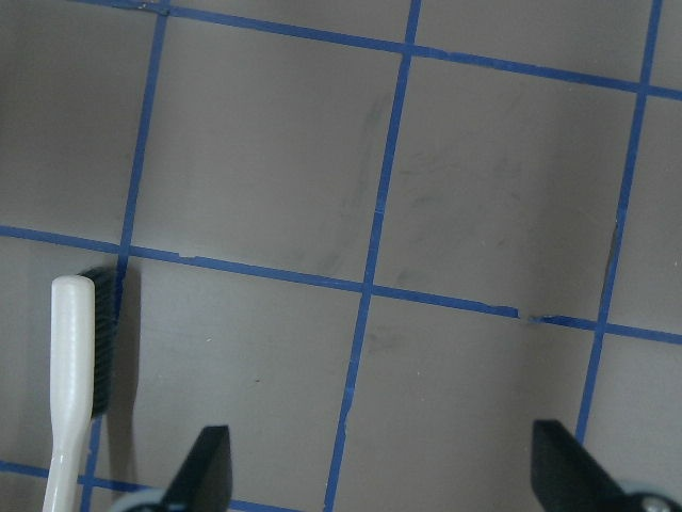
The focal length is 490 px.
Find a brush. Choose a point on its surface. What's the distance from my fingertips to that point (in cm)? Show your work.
Where the fingertips would meet: at (380, 437), depth ≈ 16.0 cm
Brush: at (83, 298), depth ≈ 43.5 cm
Ahead = object depth - fingertip depth = 43.5 - 16.0 = 27.5 cm
Right of the fingertips ≈ -24.4 cm
Down from the fingertips ≈ -2.0 cm
Straight-line distance = sqrt(ahead^2 + right^2 + down^2) = sqrt(27.5^2 + (-24.4)^2 + (-2.0)^2) = 36.8 cm
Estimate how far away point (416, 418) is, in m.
0.496
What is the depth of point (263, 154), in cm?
48.4
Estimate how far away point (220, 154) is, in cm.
48.3
